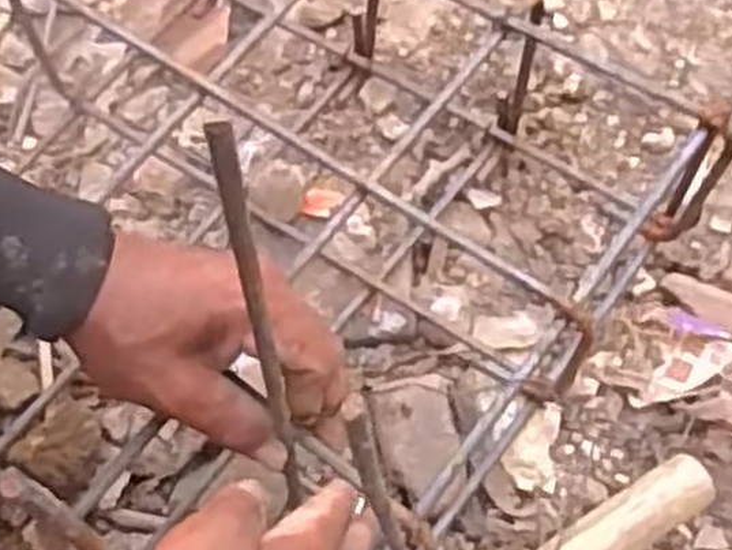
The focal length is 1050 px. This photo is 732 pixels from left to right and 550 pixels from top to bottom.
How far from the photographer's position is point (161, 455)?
2.058ft

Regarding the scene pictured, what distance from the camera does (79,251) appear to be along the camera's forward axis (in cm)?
41.8

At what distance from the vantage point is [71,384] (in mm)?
640

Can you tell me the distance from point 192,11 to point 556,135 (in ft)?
0.895

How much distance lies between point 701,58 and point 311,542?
522 millimetres

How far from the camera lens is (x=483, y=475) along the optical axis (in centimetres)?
62.7

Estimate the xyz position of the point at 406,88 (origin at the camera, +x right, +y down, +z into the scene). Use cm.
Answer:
(2.6, -12.2, 72.4)

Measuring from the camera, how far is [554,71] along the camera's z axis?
73.9 centimetres

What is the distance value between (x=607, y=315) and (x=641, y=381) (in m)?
0.051

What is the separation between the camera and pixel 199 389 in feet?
1.407

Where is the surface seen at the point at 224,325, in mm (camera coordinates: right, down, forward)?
(-58, 21, 422)

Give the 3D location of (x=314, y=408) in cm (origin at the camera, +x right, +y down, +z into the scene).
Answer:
(-2.3, 6.0, 45.8)

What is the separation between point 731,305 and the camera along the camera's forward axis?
695mm

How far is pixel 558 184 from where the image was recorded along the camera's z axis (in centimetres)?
70.9

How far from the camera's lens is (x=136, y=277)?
0.422m
